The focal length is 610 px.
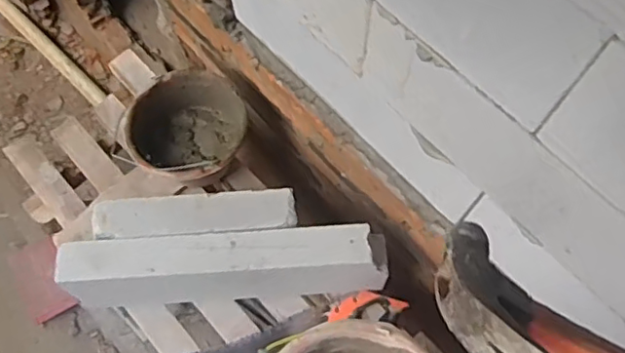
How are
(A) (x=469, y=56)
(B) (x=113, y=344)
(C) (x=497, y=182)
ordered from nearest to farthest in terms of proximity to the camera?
(A) (x=469, y=56)
(C) (x=497, y=182)
(B) (x=113, y=344)

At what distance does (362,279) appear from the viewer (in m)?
1.31

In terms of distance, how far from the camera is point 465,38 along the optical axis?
2.258 ft

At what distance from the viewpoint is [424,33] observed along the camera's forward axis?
2.418 ft

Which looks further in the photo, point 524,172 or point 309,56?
point 309,56

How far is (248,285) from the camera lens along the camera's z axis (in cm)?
129.3

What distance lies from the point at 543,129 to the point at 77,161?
112.4 centimetres

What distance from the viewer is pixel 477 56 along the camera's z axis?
2.269 ft

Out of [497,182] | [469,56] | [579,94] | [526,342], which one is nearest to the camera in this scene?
[526,342]

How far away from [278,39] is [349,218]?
0.54m

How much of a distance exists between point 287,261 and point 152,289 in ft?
1.21

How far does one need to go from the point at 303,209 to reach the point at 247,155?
0.22m

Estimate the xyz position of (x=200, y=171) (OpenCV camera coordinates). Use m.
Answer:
(-0.224, -0.011, 1.209)

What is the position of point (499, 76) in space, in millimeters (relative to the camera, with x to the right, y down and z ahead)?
(210, -112, 682)

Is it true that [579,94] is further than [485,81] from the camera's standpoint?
No

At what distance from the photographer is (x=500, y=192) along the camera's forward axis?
0.86 metres

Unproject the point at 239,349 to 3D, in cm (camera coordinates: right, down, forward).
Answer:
(-15.0, 35.8, 126.0)

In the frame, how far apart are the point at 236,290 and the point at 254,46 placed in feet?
1.68

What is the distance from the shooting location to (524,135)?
28.18 inches

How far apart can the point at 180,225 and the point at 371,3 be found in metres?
0.57

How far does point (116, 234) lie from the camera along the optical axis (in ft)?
3.69

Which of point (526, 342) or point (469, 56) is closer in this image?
point (526, 342)

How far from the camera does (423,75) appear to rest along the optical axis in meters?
0.80
